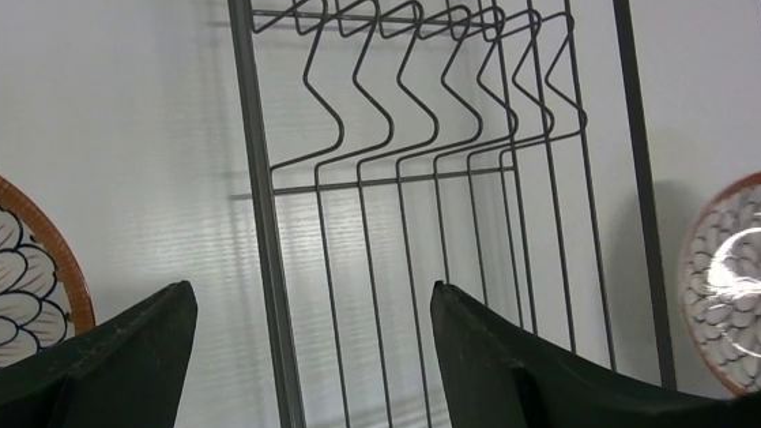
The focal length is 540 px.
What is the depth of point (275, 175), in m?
0.344
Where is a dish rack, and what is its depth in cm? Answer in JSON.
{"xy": [413, 105], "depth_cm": 39.2}
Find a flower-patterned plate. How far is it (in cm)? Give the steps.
Position in the image: (720, 276)
Edges: (722, 191), (722, 382)
Apparent size = 382 - 191 = 191 px
Physical size: about 15.7 cm
Distance from the camera = focal length * physical size / apparent size = 540 * 15.7 / 191 = 44.4 cm
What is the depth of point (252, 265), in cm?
33.4
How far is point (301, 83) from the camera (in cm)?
35.5
